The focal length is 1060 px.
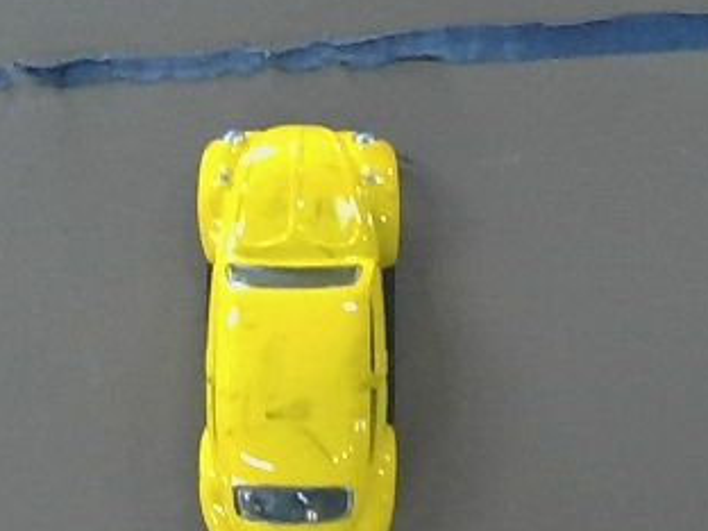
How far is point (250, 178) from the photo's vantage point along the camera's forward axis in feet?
0.805

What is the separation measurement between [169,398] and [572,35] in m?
0.137

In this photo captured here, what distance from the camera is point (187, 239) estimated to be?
0.885ft

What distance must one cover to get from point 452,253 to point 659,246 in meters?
0.052

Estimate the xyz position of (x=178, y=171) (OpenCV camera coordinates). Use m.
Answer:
(-0.045, -0.024, 0.271)

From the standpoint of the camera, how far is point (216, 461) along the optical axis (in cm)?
23.8

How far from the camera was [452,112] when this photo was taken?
0.894 ft

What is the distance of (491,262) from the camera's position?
0.269 m

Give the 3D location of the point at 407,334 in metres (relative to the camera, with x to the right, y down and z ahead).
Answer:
(0.013, 0.018, 0.267)

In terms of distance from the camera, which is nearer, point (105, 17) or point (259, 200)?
point (259, 200)

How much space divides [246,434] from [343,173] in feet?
0.211

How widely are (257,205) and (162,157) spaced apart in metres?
0.041

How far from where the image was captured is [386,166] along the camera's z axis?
10.02 inches

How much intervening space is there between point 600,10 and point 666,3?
0.016 metres

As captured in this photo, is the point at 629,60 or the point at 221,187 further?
the point at 629,60

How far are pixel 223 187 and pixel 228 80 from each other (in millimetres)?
38

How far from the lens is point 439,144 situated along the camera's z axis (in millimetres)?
272

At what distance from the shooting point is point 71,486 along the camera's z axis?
26.3 centimetres

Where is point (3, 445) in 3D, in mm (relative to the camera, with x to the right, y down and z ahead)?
(-90, 46, 265)

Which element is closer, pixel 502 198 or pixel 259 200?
pixel 259 200

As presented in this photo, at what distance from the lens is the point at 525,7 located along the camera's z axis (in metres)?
0.275
